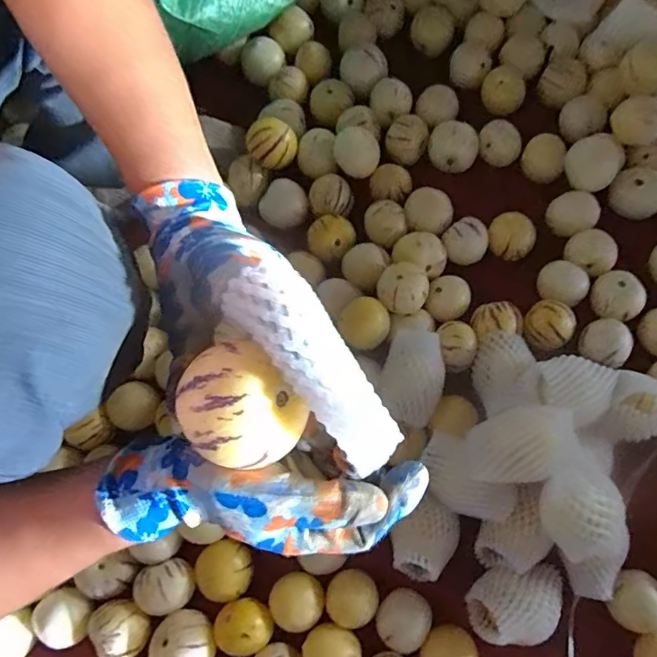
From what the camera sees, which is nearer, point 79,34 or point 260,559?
point 79,34

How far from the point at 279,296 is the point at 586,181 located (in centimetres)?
52.4

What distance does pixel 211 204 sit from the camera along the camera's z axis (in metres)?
0.30

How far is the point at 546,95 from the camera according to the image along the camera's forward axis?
0.64 metres

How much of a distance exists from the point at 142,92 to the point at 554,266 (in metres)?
0.45

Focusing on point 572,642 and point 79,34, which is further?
point 572,642

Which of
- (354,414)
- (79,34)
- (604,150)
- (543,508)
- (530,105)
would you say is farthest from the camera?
(530,105)

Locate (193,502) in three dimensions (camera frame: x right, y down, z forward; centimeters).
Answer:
(-6.6, 8.8, 24.9)

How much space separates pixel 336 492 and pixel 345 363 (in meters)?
0.07

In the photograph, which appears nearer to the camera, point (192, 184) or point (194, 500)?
point (194, 500)

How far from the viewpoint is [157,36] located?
1.029 ft

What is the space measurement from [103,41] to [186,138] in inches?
2.29

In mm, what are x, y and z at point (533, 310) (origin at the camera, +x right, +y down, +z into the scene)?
(225, -18, 533)

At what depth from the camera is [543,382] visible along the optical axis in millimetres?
459

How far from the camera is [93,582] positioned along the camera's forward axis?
1.583ft

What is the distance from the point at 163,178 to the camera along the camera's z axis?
0.30 m

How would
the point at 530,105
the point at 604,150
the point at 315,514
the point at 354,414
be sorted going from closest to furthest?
1. the point at 354,414
2. the point at 315,514
3. the point at 604,150
4. the point at 530,105

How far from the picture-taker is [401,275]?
1.740 ft

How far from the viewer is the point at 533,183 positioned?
24.01 inches

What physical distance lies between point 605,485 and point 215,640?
1.250 feet

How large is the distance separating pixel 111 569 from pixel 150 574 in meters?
0.04

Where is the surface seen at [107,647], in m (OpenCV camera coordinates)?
(-0.202, 0.294, 0.455)

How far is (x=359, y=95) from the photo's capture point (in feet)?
2.16
